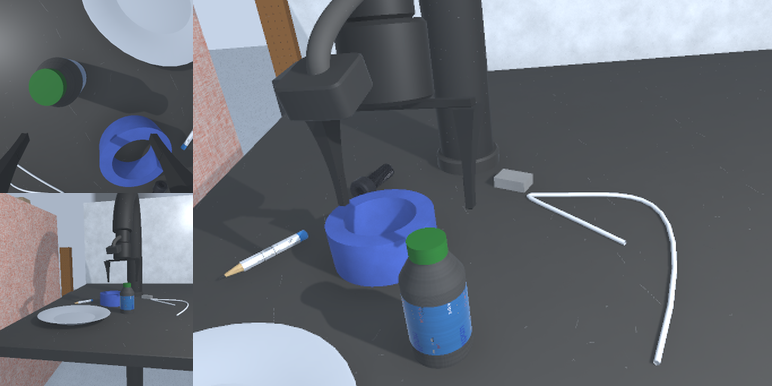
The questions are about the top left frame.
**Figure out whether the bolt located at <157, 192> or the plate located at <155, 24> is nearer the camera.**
the plate

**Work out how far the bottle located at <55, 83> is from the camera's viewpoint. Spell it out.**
eleven centimetres

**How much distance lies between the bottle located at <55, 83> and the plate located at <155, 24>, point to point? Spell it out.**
eighteen centimetres

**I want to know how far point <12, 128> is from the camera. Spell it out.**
twenty-three centimetres

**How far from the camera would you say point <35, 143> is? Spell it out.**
twenty-four centimetres

